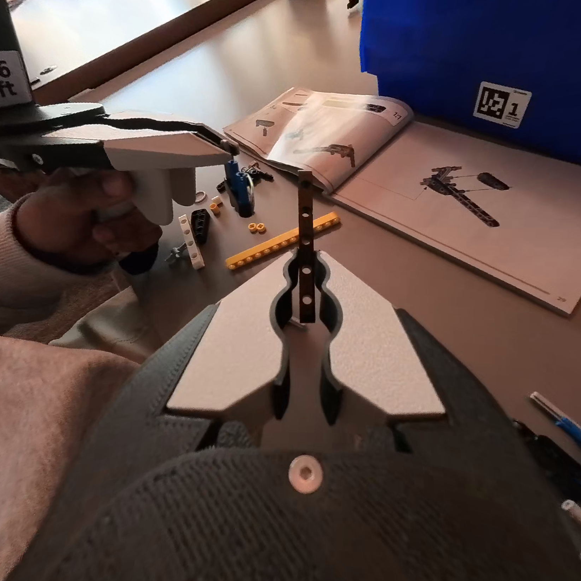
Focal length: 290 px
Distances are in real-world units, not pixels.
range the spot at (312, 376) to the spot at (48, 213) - 20.3 centimeters
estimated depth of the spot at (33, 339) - 119.4 centimeters
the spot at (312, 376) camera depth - 18.4 centimeters
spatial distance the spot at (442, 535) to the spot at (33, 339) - 153.9 centimeters
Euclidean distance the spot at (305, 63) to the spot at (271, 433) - 47.0 centimeters
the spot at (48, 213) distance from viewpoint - 19.6 centimeters
